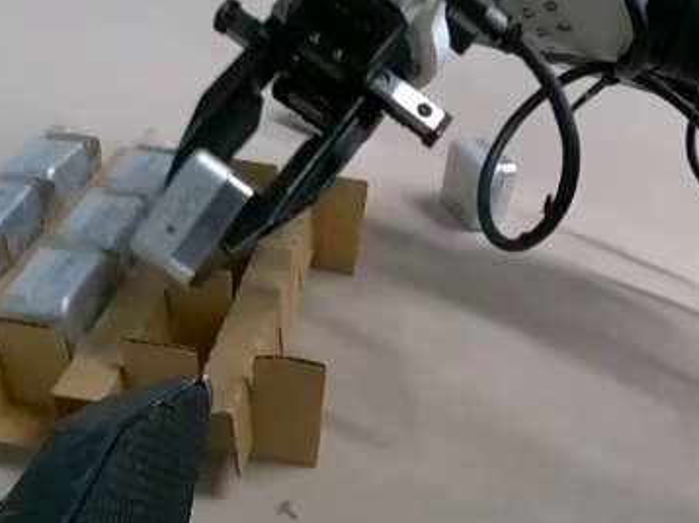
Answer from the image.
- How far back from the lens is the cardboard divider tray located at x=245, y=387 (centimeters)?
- 25.0 centimeters
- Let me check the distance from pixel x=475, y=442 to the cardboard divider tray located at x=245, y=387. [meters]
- 0.100 meters
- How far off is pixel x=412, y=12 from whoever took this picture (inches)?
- 10.4 inches
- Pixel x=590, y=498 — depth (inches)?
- 10.9 inches
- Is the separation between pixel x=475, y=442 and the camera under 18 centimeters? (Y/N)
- N
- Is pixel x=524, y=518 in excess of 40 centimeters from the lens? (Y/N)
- N
